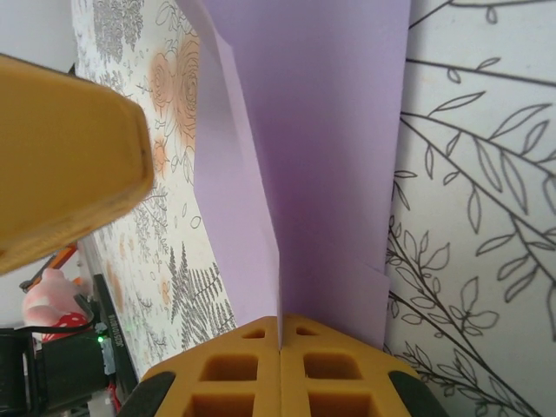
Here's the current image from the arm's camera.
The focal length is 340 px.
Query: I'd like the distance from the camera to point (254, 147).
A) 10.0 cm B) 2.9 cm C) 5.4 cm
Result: A) 10.0 cm
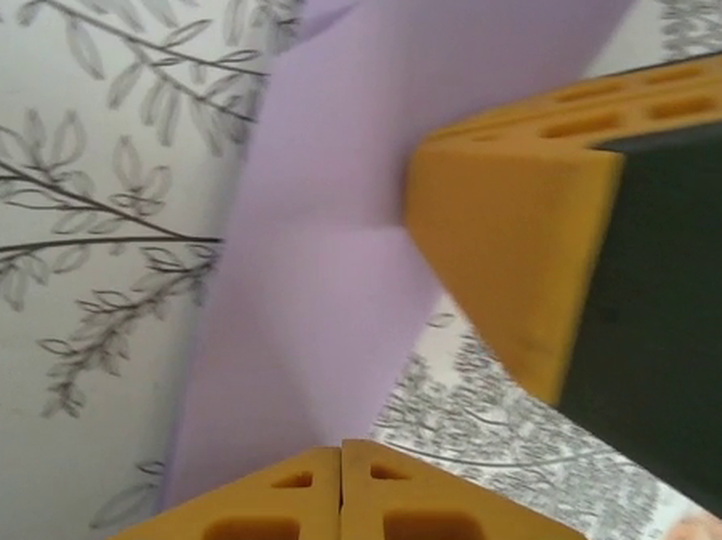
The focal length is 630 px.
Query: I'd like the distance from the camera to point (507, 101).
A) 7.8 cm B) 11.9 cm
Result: B) 11.9 cm
